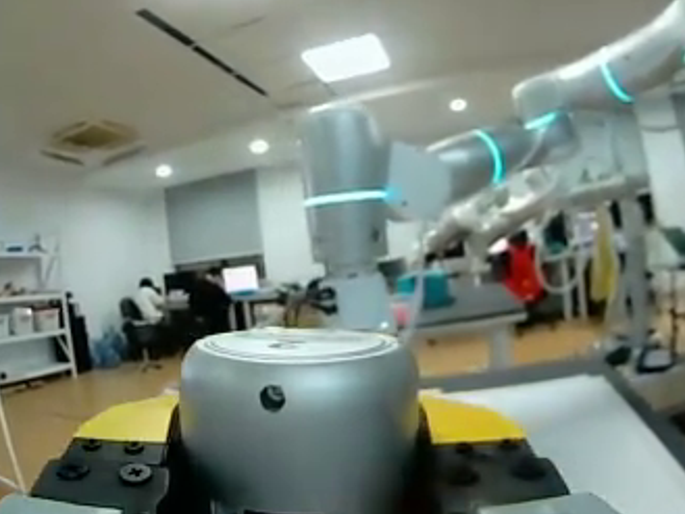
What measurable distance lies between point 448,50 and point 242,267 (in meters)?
3.827

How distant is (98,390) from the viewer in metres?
3.748

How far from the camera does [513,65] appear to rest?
145.45 inches

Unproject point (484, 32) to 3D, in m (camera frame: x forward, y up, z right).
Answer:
(3.062, 1.753, 1.165)

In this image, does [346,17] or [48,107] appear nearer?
[346,17]

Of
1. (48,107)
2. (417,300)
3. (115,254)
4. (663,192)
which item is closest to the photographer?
(417,300)

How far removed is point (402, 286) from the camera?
81.37 inches

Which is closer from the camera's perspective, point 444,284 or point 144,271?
point 444,284

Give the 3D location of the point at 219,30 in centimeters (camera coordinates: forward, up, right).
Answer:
(258.5, 150.9, -80.9)

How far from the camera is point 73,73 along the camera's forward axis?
263.6 centimetres

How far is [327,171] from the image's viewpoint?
505mm

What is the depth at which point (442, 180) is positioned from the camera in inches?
22.87

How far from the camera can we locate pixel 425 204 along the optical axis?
573 millimetres

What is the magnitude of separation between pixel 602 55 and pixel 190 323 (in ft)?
18.437

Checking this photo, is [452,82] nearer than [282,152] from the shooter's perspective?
Yes

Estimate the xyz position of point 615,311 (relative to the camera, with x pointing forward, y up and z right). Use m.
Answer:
(1.923, -0.306, 1.381)

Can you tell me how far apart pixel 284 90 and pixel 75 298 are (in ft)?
11.869

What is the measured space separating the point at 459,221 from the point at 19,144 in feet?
14.349

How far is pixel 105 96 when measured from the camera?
3.131 meters

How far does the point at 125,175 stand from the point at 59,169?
94.0cm

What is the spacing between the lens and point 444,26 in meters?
2.942

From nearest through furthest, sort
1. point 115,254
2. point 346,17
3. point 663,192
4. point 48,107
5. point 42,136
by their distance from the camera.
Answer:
point 346,17 < point 48,107 < point 42,136 < point 663,192 < point 115,254

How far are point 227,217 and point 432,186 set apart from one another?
554.5cm
